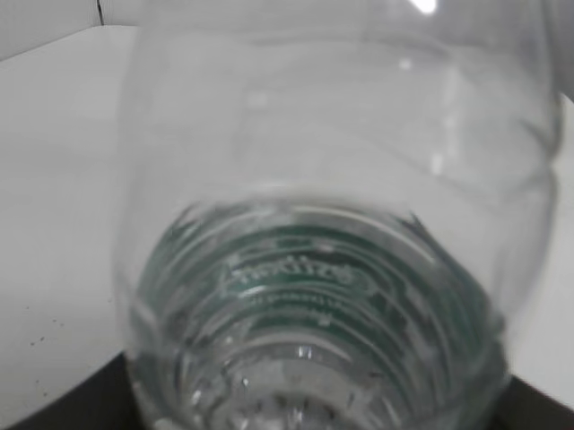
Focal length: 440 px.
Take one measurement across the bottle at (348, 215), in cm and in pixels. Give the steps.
True size ~ 25.1 cm
Opposite edges: (120, 215), (552, 215)
Size in pixels = 552 - 120 = 432 px
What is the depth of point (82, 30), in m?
0.597
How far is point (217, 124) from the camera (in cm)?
34.9
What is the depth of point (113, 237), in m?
0.232
